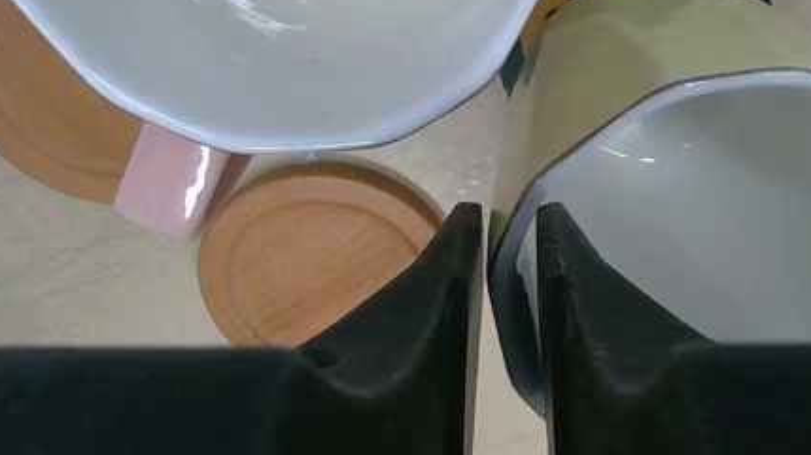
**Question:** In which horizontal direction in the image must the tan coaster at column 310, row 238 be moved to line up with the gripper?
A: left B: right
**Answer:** B

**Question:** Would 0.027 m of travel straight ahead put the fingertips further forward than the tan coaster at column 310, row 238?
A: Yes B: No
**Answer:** B

